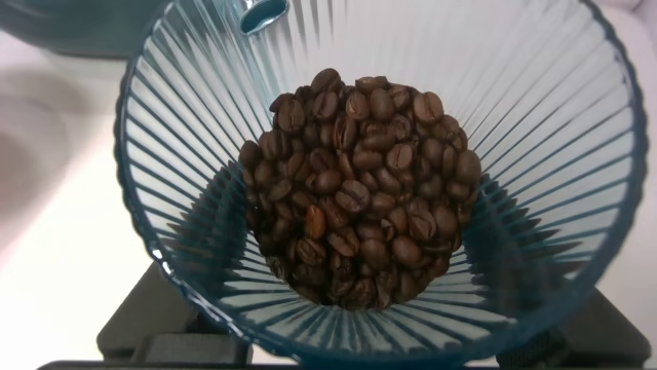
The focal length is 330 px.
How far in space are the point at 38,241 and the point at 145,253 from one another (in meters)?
0.07

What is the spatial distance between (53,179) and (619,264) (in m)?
0.39

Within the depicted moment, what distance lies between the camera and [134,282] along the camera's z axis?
19.8 cm

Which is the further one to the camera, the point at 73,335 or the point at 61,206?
the point at 61,206

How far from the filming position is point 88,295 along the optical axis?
193mm

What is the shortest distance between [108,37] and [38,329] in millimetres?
199

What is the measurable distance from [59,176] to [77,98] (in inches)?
2.86

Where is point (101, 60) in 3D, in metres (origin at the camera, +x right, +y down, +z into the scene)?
(-0.193, -0.110, 0.283)

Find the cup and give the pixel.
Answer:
(534,154)

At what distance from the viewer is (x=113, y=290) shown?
196mm

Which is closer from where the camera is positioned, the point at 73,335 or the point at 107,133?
the point at 73,335

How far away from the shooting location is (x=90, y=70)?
27.7 cm

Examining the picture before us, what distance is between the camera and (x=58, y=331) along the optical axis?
0.603 feet

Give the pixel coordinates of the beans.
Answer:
[359,185]

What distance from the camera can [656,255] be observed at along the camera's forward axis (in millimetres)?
223

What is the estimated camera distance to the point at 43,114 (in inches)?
9.96

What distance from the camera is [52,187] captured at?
0.739 ft

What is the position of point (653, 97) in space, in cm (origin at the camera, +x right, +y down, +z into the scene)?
(28.7, -8.0, 28.9)
